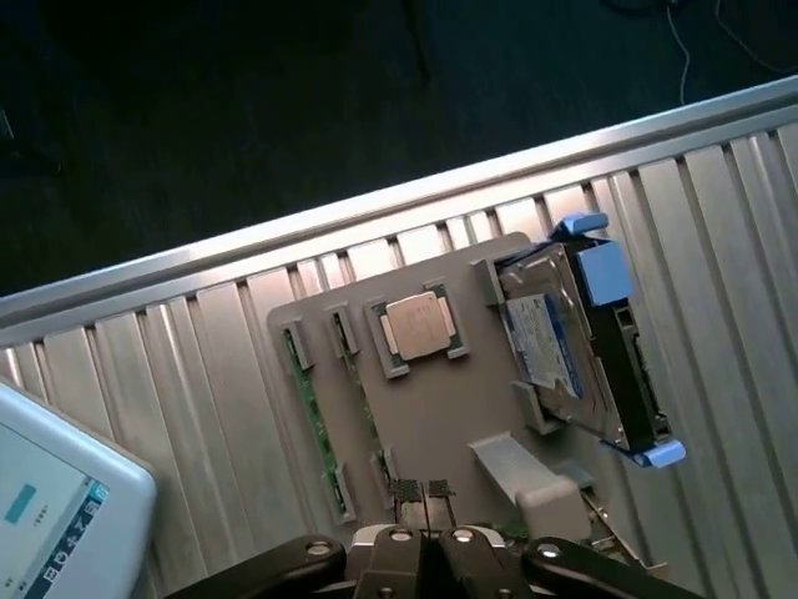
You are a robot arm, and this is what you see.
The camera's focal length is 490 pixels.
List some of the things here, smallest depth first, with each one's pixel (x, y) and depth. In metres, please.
white tablet device: [76, 511], 0.328 m
green RAM stick: [379, 452], 0.351 m
green RAM stick: [308, 394], 0.352 m
CPU processor chip: [415, 326], 0.356 m
gray plastic tray: [428, 417], 0.367 m

